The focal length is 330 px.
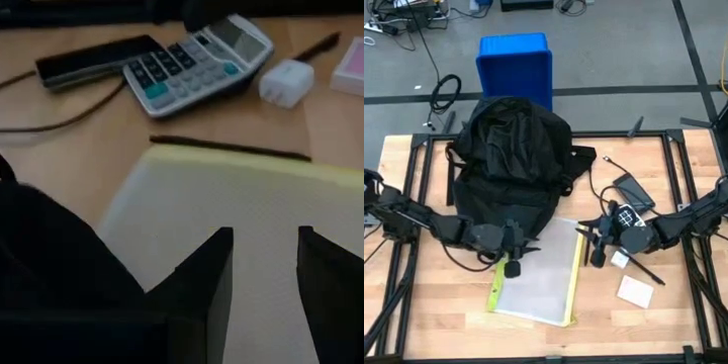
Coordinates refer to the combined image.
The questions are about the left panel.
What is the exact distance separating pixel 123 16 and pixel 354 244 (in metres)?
0.491

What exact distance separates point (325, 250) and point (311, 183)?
18.2cm

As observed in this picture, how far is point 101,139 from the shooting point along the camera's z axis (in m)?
0.329

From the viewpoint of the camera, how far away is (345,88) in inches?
12.74

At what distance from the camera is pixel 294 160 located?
0.888 feet

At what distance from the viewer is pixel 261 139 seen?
0.295 m

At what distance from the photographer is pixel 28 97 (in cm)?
40.8

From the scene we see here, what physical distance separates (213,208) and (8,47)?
0.449 metres

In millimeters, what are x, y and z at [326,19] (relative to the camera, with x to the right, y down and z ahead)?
(214, -241, 460)

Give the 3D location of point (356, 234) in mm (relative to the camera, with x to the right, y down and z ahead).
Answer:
(121, 36, 212)

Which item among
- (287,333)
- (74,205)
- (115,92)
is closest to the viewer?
(287,333)

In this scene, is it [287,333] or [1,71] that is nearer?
[287,333]

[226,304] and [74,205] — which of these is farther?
[74,205]

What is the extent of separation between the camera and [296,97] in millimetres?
317

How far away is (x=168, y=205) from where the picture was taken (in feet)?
0.837

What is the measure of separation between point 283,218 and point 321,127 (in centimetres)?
11.6

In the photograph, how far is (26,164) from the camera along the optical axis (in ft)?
1.056
